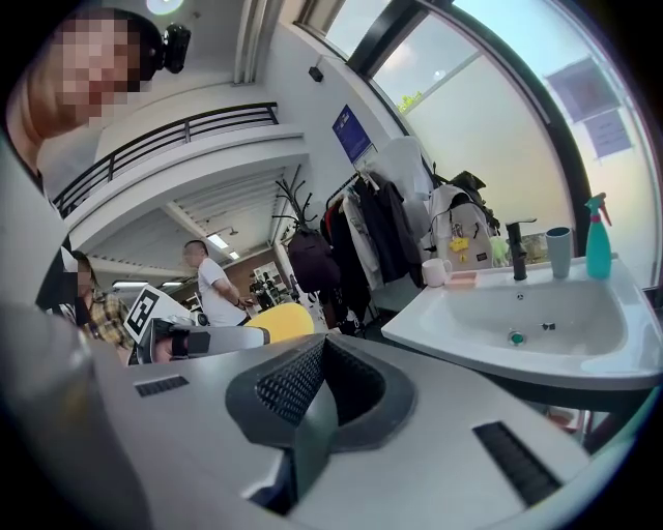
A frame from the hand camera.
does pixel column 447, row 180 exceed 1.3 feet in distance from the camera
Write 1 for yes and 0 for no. 1
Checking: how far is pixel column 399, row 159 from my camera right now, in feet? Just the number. 2.6
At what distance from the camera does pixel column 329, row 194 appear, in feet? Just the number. 5.8
